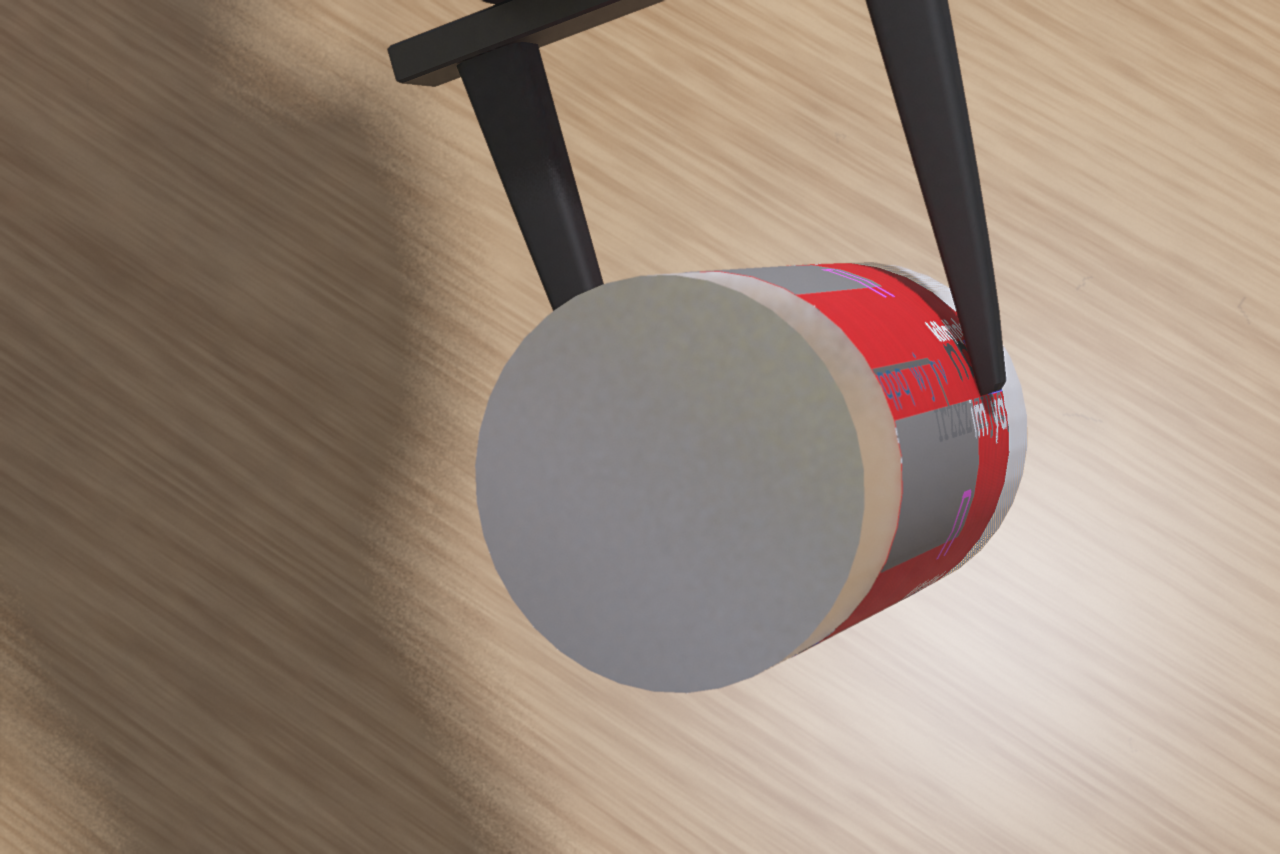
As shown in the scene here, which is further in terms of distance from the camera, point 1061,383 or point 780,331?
point 1061,383

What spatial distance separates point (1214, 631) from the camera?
0.572 meters

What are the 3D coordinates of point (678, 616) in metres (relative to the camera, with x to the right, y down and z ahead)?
(0.005, 0.023, 0.289)

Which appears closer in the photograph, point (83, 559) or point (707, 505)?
point (707, 505)

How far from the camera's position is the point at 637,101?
24.84 inches

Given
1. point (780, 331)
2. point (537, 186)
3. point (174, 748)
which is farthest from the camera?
point (174, 748)

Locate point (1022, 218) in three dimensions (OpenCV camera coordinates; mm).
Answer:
(98, -54, 616)

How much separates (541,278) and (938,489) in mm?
75

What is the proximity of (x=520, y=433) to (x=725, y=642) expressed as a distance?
0.036m

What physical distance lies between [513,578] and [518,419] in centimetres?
2.0

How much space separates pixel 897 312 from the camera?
31.9 cm

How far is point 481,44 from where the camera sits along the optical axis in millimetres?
349

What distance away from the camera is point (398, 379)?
601 millimetres

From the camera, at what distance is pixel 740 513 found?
0.934 ft

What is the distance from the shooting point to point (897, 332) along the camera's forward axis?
12.26 inches

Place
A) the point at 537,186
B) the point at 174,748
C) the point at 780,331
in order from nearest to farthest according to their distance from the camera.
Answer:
the point at 780,331 < the point at 537,186 < the point at 174,748

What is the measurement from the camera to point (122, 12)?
64.4cm

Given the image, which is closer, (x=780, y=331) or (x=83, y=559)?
(x=780, y=331)

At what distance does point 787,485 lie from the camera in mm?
282

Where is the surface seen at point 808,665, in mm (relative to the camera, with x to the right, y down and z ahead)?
(40, 57, 570)

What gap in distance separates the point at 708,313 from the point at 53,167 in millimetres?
382

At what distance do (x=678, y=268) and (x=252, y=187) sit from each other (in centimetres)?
11.3

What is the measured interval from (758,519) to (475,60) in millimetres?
101
